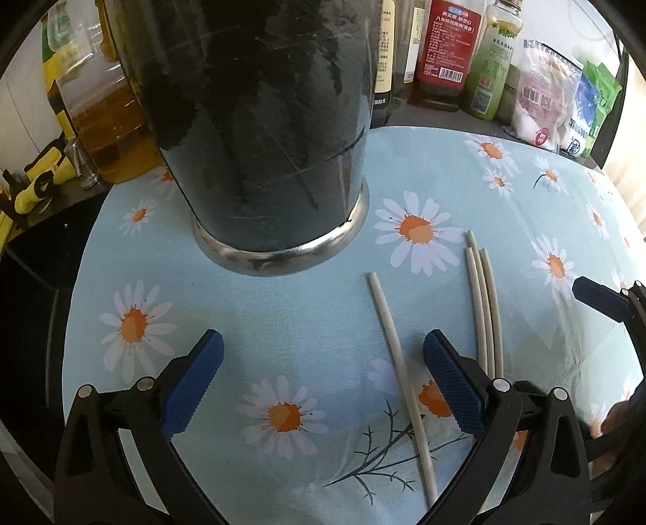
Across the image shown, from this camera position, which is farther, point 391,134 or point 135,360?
point 391,134

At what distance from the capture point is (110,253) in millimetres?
138

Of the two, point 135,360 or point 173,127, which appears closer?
point 173,127

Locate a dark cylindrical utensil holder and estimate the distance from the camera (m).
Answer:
(263, 133), 0.068 m

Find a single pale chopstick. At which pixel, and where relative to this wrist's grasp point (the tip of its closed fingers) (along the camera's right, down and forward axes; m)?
(397, 355), offset (0.036, 0.010, -0.020)

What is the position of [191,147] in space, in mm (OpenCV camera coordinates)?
(-44, -39, 69)

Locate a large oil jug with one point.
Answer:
(105,117)

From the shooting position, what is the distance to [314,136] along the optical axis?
0.247 ft

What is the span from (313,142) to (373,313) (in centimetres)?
8.4

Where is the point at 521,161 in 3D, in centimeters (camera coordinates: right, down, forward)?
(22.4, -11.4, 19.5)

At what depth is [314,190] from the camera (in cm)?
9.8

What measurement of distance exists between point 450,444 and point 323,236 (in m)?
0.128

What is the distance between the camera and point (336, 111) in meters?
0.071

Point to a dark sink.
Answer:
[28,323]

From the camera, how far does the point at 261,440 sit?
9.0cm

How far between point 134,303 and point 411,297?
0.163 m

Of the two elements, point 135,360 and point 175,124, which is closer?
point 175,124

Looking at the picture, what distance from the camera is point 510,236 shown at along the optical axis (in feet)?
0.475

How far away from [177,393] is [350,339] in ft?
0.263

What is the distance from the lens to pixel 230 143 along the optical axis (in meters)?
0.068

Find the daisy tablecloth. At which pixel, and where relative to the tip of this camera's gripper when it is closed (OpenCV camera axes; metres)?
(283, 323), offset (-0.019, -0.005, -0.012)

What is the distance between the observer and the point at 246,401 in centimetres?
10.0
